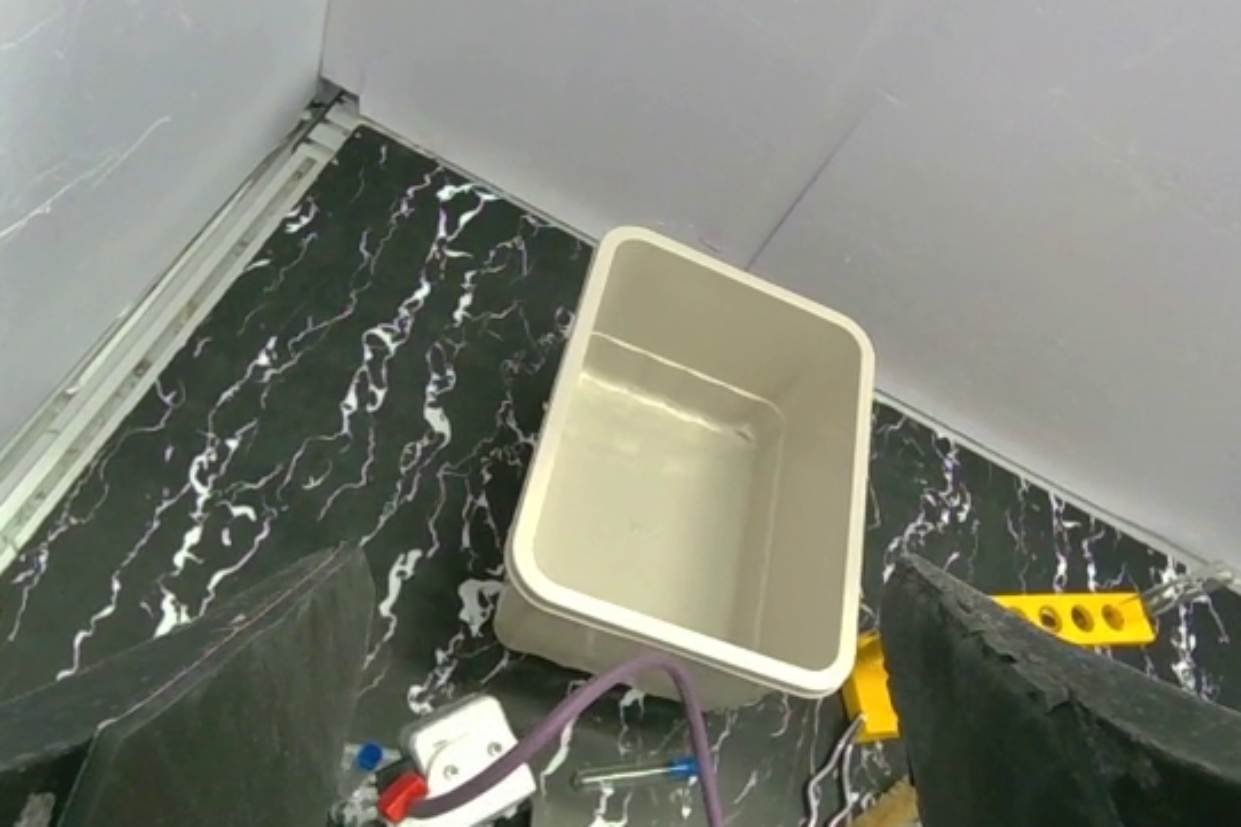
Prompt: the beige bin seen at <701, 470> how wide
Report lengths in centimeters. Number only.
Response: 21.2

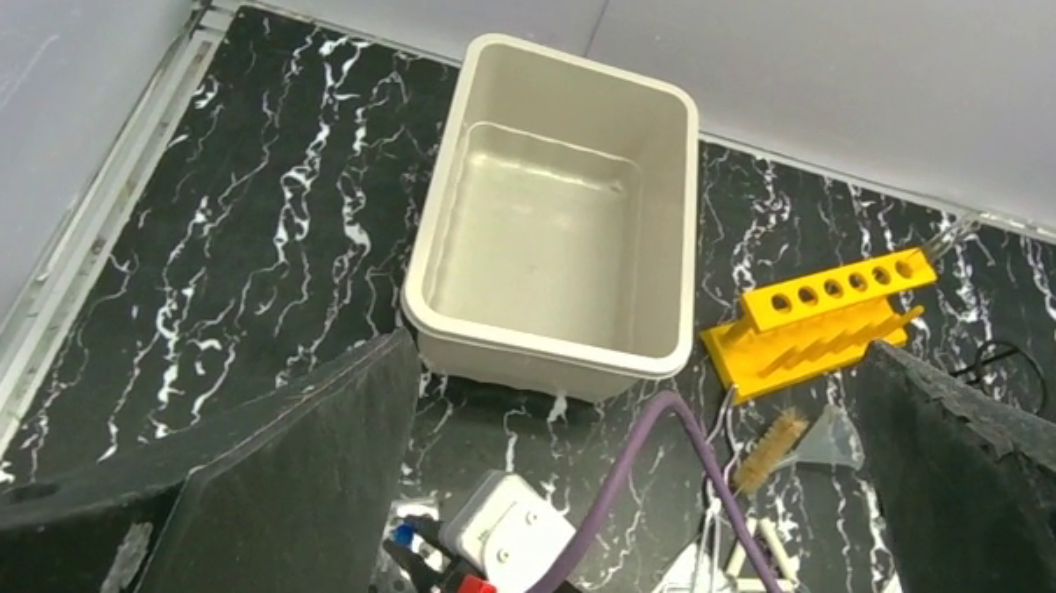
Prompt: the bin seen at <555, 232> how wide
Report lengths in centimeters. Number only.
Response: 21.4

